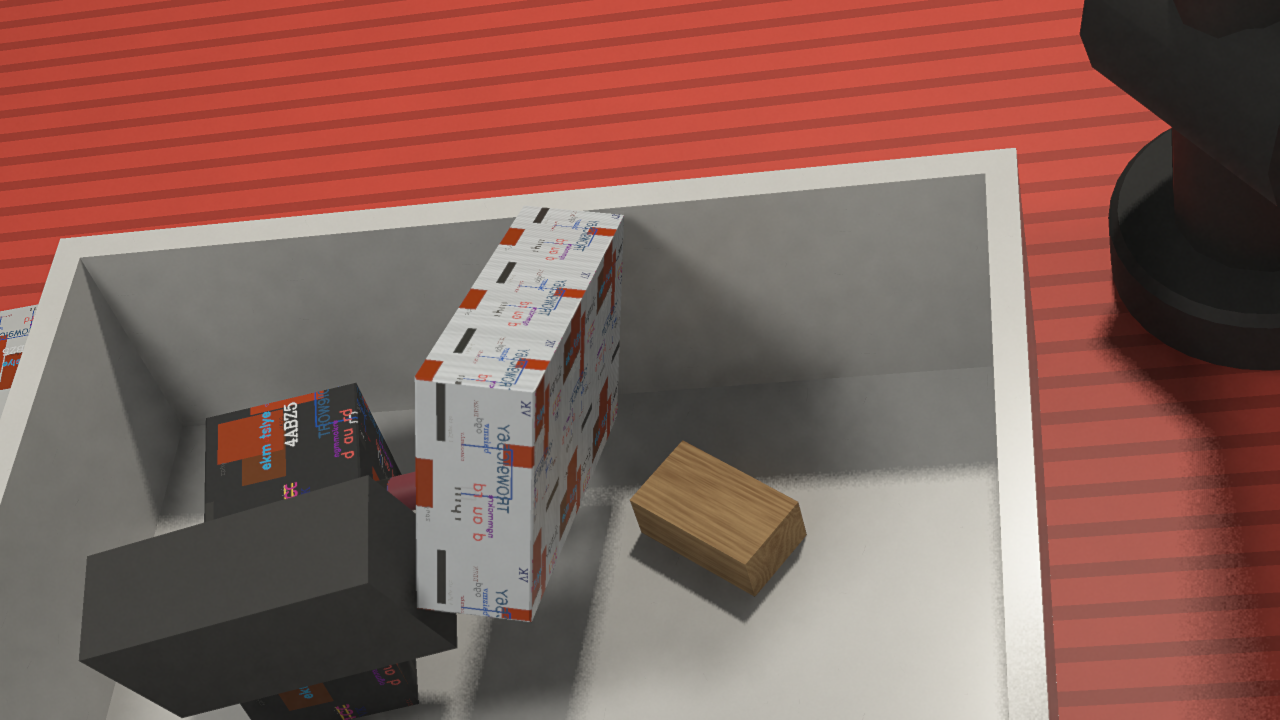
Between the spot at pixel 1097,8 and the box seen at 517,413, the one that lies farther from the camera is the spot at pixel 1097,8.
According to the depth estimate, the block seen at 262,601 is 71.4 cm from the camera.
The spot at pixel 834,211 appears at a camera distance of 82.6 cm.
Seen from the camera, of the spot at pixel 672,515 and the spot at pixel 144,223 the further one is the spot at pixel 144,223.
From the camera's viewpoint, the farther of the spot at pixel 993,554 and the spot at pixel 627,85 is the spot at pixel 627,85.
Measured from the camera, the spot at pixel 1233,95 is 76.3 cm away.
